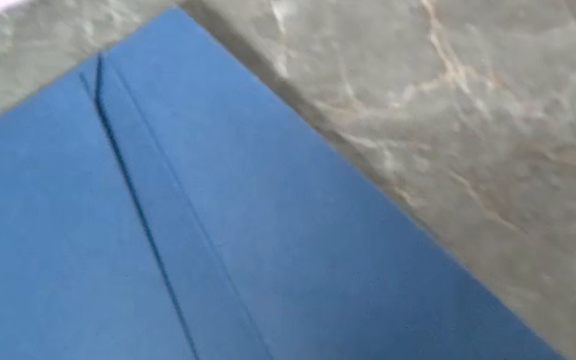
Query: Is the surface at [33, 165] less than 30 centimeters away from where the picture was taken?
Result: yes
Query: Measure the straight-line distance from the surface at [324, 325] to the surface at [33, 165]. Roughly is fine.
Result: about 6 centimeters
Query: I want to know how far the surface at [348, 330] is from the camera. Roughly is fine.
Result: about 9 centimeters
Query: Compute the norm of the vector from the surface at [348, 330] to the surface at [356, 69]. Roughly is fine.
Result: about 5 centimeters
